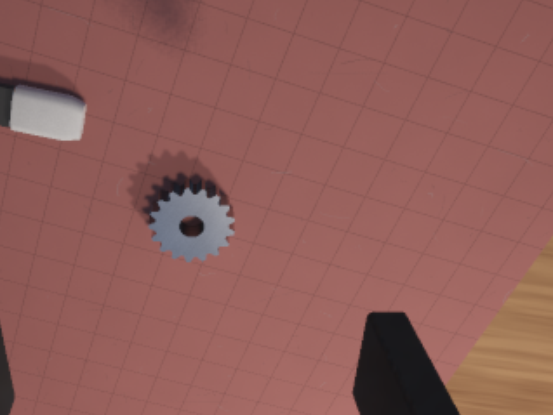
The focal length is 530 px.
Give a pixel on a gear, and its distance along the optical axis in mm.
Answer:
(185,233), 230 mm

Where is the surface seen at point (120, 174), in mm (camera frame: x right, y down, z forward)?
(-68, -14, 220)

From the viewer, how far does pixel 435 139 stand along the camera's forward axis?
0.232m

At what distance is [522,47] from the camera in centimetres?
21.6

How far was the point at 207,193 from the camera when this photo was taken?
0.224m

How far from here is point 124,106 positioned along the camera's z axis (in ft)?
0.671

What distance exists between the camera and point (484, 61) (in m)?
0.217

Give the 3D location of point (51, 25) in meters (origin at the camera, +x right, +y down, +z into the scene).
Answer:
(-0.086, -0.069, 0.184)

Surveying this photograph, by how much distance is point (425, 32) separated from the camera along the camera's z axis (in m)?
0.207

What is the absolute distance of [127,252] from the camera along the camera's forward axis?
24.0 centimetres

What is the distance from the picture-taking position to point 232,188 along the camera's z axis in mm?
231
